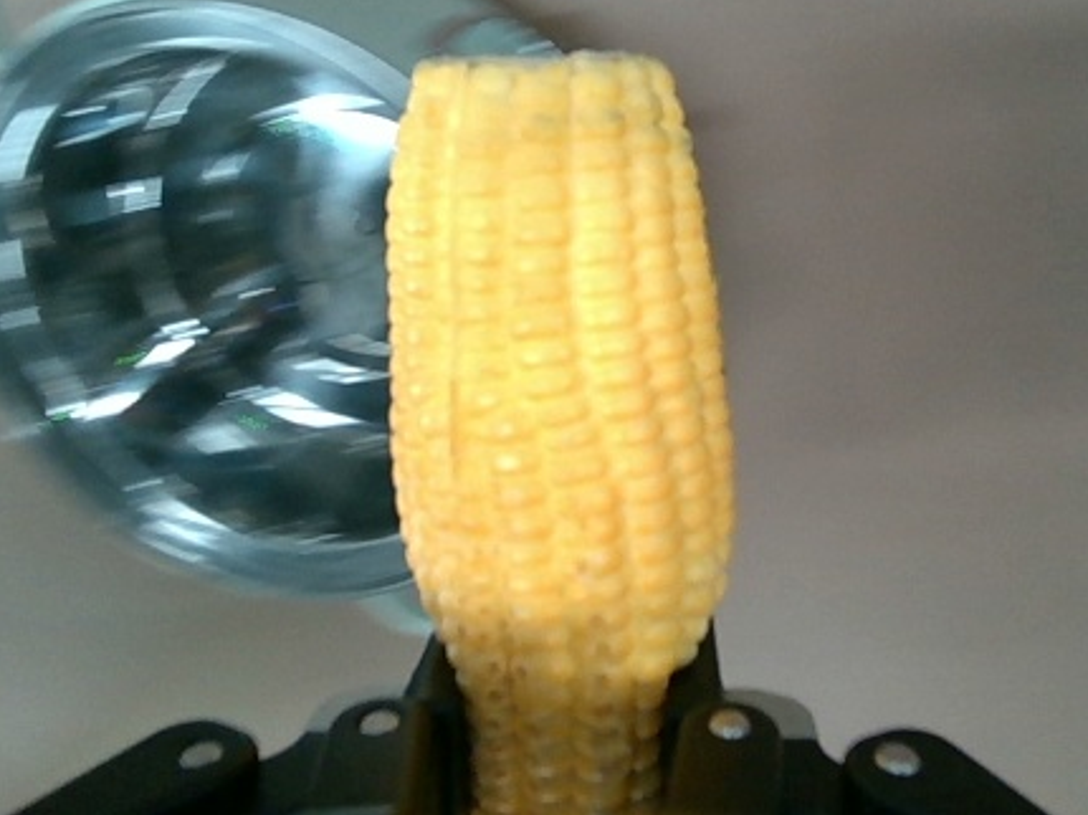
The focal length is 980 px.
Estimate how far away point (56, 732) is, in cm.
68.1
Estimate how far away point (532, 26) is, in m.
0.431
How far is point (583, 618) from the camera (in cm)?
13.4
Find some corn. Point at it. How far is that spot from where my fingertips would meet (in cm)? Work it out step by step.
Where the fingertips would meet: at (584, 651), depth ~ 16.4 cm
Corn: at (555, 327), depth ~ 13.1 cm
Forward = object depth - fingertip depth = 13.1 - 16.4 = -3.3 cm
Right of the fingertips ~ -0.2 cm
Down from the fingertips ~ -5.5 cm
Distance = sqrt(forward**2 + right**2 + down**2) = sqrt((-3.3)**2 + (-0.2)**2 + (-5.5)**2) = 6.4 cm
